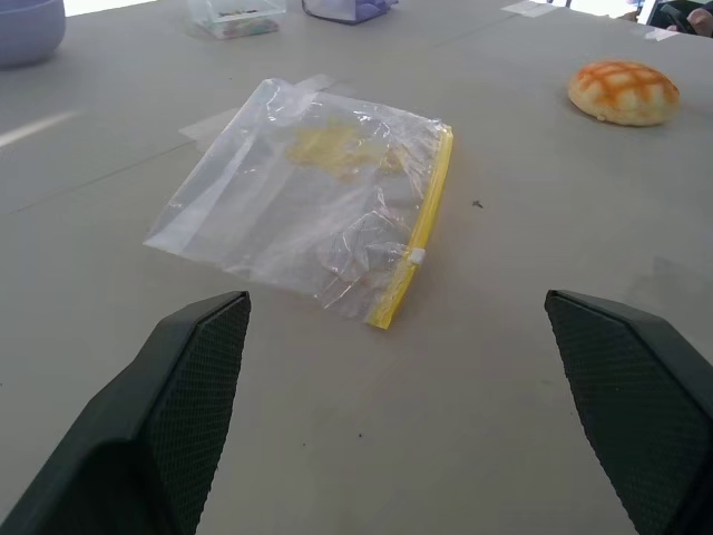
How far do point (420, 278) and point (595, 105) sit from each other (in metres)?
0.288

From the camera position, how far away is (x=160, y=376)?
2.49 inches

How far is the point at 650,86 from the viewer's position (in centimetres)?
39.3

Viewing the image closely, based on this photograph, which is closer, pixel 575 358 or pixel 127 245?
pixel 575 358

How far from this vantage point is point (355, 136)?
0.344 metres

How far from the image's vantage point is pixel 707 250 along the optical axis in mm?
274

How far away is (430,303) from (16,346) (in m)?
0.203

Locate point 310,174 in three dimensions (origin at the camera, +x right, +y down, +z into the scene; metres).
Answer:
(-0.032, -0.068, 0.310)

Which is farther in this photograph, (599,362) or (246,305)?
(246,305)

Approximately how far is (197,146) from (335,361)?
0.228 meters

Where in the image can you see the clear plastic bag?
[313, 202]

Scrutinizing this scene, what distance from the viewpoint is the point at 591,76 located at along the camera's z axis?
411mm

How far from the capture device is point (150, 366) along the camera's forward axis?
0.066 m

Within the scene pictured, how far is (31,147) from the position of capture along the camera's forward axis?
339 millimetres

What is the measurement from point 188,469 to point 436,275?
0.195 meters

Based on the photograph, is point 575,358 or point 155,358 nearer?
point 155,358

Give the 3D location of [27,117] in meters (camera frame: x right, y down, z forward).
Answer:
(-0.286, -0.134, 0.374)

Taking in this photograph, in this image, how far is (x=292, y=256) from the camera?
0.826 ft
